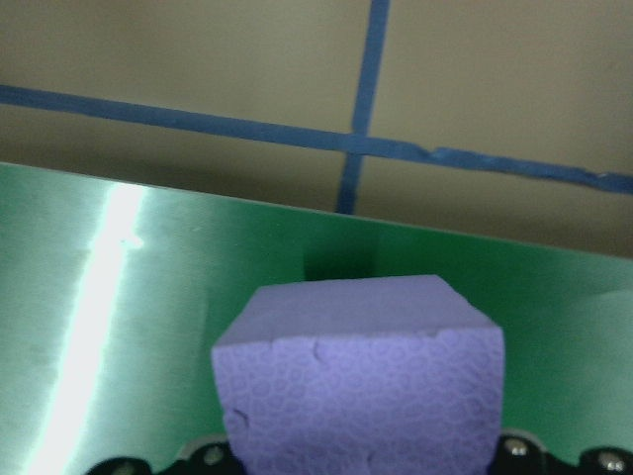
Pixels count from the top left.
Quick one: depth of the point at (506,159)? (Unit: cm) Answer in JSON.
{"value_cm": 24.0}

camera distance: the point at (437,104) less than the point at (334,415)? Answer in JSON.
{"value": false}

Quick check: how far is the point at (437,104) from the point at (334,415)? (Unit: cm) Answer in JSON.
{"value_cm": 18.3}

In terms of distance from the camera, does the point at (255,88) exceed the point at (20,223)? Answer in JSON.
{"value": true}

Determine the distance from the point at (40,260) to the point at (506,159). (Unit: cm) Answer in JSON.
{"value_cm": 22.3}

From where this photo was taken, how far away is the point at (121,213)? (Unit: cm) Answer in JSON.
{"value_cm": 17.8}

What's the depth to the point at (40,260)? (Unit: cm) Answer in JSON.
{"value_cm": 18.0}

